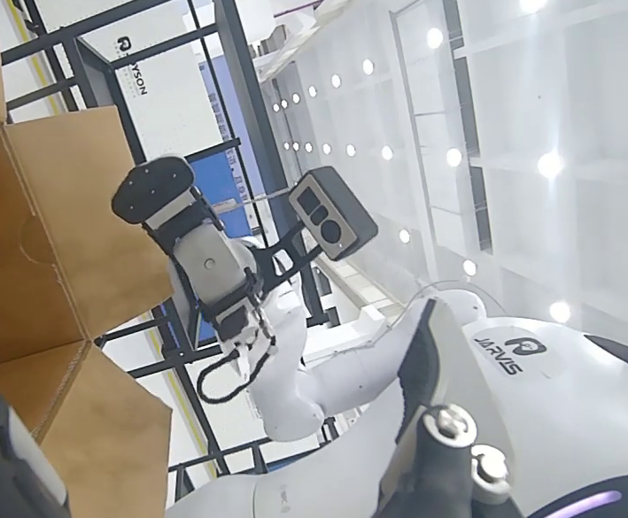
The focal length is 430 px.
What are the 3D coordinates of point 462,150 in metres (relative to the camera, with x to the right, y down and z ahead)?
(1.897, -1.394, 6.063)

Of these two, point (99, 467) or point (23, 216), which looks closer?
point (99, 467)

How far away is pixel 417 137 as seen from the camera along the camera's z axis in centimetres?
650.1

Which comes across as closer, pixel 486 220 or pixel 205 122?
pixel 205 122

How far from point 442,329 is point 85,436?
301mm

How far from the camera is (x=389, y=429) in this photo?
48.4 centimetres

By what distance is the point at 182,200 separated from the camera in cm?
29.4

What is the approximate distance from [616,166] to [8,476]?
217.16 inches

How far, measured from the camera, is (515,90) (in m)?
5.196

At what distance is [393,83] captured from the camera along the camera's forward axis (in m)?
6.388

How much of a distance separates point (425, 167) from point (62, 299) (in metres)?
6.582

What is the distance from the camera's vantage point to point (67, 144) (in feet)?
1.300

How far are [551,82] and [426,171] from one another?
6.539ft

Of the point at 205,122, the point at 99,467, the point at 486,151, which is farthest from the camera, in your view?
the point at 486,151

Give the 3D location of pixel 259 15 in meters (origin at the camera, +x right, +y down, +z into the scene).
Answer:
(-0.759, -3.472, 6.151)

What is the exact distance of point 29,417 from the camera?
0.899 feet

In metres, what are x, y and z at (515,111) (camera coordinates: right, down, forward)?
(2.206, -1.631, 5.266)

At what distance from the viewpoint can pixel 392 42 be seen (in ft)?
20.432

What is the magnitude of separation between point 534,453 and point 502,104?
568.7 cm

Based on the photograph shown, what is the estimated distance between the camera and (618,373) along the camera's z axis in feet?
1.400

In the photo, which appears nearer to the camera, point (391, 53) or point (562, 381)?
point (562, 381)

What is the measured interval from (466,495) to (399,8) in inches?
270.75

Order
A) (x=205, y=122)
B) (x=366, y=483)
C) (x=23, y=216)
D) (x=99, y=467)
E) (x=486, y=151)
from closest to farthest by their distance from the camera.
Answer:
(x=99, y=467) < (x=23, y=216) < (x=366, y=483) < (x=205, y=122) < (x=486, y=151)
